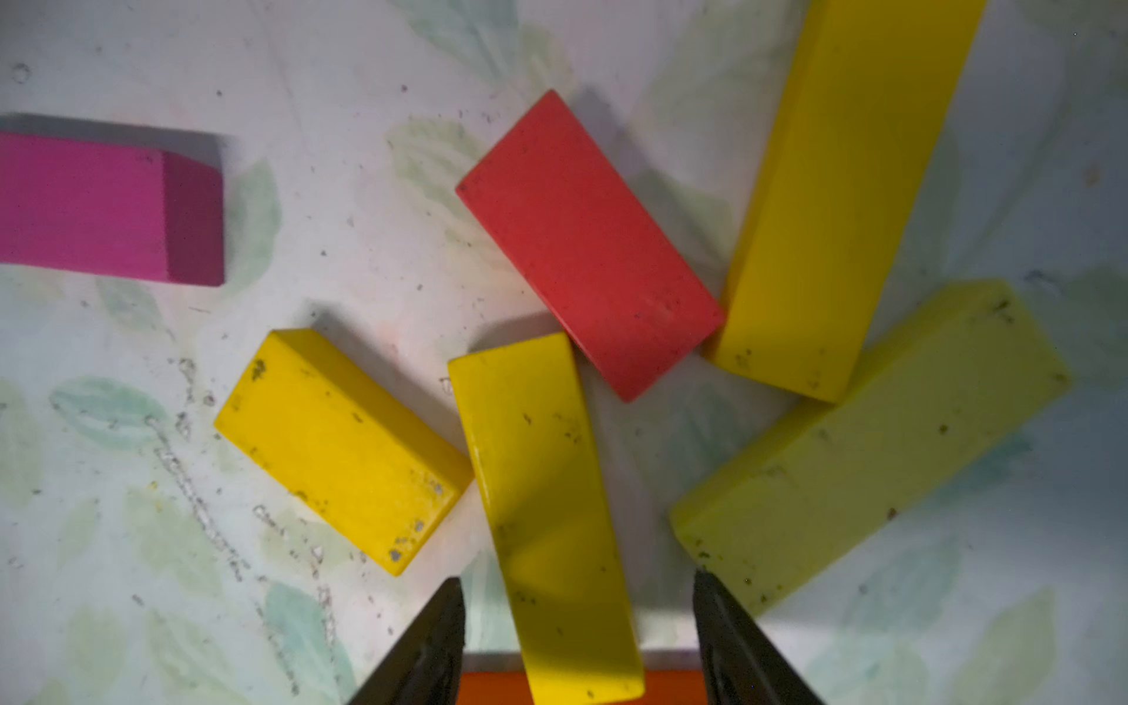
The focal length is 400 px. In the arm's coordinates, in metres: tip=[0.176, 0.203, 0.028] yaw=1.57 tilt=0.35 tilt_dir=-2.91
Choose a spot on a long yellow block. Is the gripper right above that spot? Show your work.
Long yellow block: at (543, 506)
Where the gripper would land: (569, 578)
Gap right in the image: about -0.006 m
Gap up in the image: about 0.017 m
Image right, in the arm's axes = (cos(yaw), sin(yaw)) = (cos(1.57), sin(1.57)) = (0.001, 1.000)
Image up, in the arm's axes = (-sin(yaw), cos(yaw)) = (-1.000, 0.001)
Move = gap right * image right + gap up * image up = -0.006 * (0.001, 1.000) + 0.017 * (-1.000, 0.001) = (-0.017, -0.006) m
Goal = tip + move = (0.176, 0.203) + (-0.017, -0.006) = (0.159, 0.197) m
Distance to move = sqrt((-0.017)^2 + (-0.006)^2) = 0.018 m
Lined up (within 0.02 m)? 0.018 < 0.02, so yes
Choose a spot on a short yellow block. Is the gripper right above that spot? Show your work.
Short yellow block: at (342, 448)
Where the gripper would land: (569, 578)
Gap right in the image: about -0.056 m
Gap up in the image: about 0.030 m
Image right, in the arm's axes = (cos(yaw), sin(yaw)) = (cos(1.57), sin(1.57)) = (0.001, 1.000)
Image up, in the arm's axes = (-sin(yaw), cos(yaw)) = (-1.000, 0.001)
Move = gap right * image right + gap up * image up = -0.056 * (0.001, 1.000) + 0.030 * (-1.000, 0.001) = (-0.030, -0.056) m
Goal = tip + move = (0.176, 0.203) + (-0.030, -0.056) = (0.146, 0.147) m
Distance to move = sqrt((-0.030)^2 + (-0.056)^2) = 0.064 m
Lined up (within 0.02 m)? 0.064 >= 0.02, so no
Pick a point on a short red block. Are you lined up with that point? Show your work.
Short red block: at (588, 244)
Where the gripper would land: (569, 578)
Gap right in the image: about 0.004 m
Gap up in the image: about 0.075 m
Image right, in the arm's axes = (cos(yaw), sin(yaw)) = (cos(1.57), sin(1.57)) = (0.001, 1.000)
Image up, in the arm's axes = (-sin(yaw), cos(yaw)) = (-1.000, 0.001)
Move = gap right * image right + gap up * image up = 0.004 * (0.001, 1.000) + 0.075 * (-1.000, 0.001) = (-0.075, 0.004) m
Goal = tip + move = (0.176, 0.203) + (-0.075, 0.004) = (0.101, 0.207) m
Distance to move = sqrt((-0.075)^2 + 0.004^2) = 0.075 m
Lined up (within 0.02 m)? 0.075 >= 0.02, so no
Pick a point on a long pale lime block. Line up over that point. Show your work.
Long pale lime block: at (868, 439)
Where the gripper would land: (569, 578)
Gap right in the image: about 0.068 m
Gap up in the image: about 0.035 m
Image right, in the arm's axes = (cos(yaw), sin(yaw)) = (cos(1.57), sin(1.57)) = (0.001, 1.000)
Image up, in the arm's axes = (-sin(yaw), cos(yaw)) = (-1.000, 0.001)
Move = gap right * image right + gap up * image up = 0.068 * (0.001, 1.000) + 0.035 * (-1.000, 0.001) = (-0.035, 0.068) m
Goal = tip + move = (0.176, 0.203) + (-0.035, 0.068) = (0.141, 0.271) m
Distance to move = sqrt((-0.035)^2 + 0.068^2) = 0.076 m
Lined up to begin with (within 0.02 m)? 0.076 >= 0.02, so no
